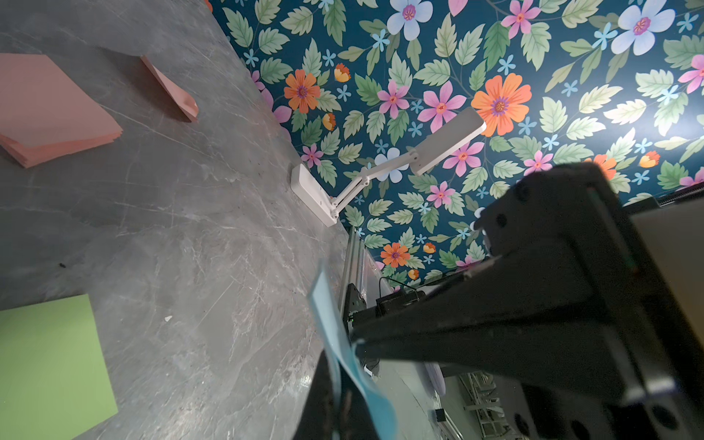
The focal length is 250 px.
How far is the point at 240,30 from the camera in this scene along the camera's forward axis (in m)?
0.545

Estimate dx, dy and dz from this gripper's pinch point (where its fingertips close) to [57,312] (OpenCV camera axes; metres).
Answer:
(-0.177, 0.002, 0.057)

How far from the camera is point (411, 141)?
0.618m

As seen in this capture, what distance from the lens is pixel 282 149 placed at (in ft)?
1.729

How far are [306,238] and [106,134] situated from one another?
0.310m

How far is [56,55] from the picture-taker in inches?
8.46

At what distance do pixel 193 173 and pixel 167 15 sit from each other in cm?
26.3

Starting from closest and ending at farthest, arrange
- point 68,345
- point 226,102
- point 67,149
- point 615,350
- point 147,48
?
point 615,350 < point 68,345 < point 67,149 < point 147,48 < point 226,102

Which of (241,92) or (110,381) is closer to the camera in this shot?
(110,381)

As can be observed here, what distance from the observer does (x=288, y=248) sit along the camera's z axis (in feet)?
1.324

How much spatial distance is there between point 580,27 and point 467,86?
0.206 m

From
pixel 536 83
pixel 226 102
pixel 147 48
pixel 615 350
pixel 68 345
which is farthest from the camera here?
pixel 536 83

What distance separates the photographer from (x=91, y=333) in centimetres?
16.3

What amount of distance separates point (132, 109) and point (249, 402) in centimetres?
30.8

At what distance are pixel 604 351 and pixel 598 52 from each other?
708mm

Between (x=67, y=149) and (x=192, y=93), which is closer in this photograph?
(x=67, y=149)

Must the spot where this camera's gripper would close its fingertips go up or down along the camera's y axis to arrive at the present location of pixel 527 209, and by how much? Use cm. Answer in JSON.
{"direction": "up", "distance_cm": 5.5}

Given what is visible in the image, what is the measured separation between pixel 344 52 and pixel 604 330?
0.613 meters

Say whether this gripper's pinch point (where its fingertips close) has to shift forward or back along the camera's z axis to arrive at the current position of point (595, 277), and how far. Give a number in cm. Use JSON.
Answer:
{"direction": "back", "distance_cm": 2.6}

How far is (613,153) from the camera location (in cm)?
57.2

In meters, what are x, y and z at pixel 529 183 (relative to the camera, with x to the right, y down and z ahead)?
(0.069, -0.013, 0.089)

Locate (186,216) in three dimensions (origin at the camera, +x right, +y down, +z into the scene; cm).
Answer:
(-16.6, -0.5, 26.4)

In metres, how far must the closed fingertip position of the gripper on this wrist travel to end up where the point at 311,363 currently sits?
0.286

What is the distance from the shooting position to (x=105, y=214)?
0.656ft

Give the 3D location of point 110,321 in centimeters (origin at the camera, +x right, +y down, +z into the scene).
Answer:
(-16.5, 6.7, 17.6)

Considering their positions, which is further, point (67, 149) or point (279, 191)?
point (279, 191)

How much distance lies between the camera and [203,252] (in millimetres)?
265
